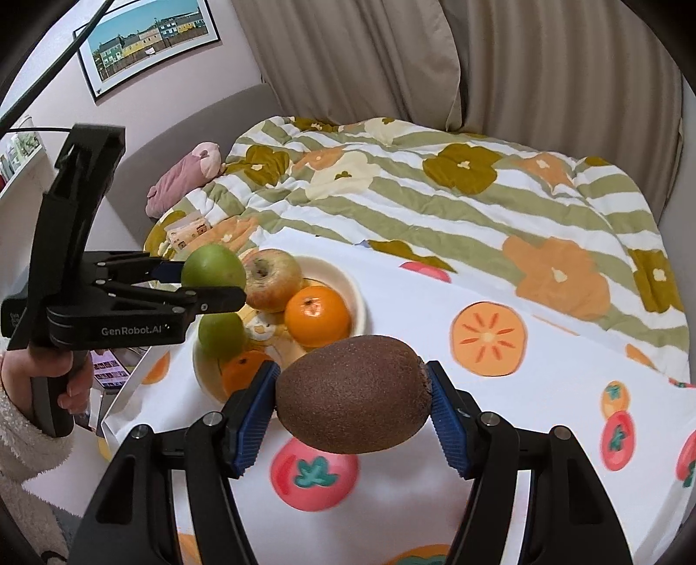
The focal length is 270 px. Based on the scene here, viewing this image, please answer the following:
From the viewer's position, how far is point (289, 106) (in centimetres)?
128.2

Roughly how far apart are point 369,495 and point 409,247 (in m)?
0.53

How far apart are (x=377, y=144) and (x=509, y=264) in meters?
0.77

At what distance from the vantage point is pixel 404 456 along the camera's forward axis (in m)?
0.19

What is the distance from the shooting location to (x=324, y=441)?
93mm

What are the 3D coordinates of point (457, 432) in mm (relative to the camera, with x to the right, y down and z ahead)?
(35, 43, 72)

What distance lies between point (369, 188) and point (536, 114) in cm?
82.4

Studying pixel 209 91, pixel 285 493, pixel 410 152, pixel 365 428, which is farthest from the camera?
pixel 209 91

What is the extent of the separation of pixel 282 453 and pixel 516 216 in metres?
0.69

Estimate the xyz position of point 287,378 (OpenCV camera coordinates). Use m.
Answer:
(-0.025, 0.033, 0.104)

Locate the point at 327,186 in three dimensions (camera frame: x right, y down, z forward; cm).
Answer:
(-6.5, -35.9, 80.9)

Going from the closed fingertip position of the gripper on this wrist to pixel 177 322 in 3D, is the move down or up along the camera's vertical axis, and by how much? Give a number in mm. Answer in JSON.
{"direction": "up", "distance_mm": 23}

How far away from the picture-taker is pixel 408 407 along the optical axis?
0.09 m

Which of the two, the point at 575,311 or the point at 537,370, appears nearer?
the point at 537,370

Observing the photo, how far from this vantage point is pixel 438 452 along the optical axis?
0.18 meters

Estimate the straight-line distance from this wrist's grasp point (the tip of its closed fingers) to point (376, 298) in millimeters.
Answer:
174

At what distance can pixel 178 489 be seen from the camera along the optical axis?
19.1 cm

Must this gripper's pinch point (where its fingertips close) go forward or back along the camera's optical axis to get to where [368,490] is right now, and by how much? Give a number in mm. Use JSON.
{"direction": "forward", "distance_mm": 49}

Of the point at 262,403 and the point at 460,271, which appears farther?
the point at 460,271

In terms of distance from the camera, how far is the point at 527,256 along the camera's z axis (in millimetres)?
485

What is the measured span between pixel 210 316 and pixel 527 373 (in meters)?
0.32

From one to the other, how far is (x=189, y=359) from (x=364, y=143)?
99.3 cm

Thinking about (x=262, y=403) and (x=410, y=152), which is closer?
(x=262, y=403)

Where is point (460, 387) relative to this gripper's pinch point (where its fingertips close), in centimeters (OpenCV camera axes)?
(9.9, 4.4, 8.6)

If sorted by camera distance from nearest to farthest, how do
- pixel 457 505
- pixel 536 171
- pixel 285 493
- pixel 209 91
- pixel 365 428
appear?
pixel 365 428 → pixel 457 505 → pixel 285 493 → pixel 536 171 → pixel 209 91

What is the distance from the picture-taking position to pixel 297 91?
1171mm

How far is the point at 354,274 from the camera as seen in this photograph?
1.071ft
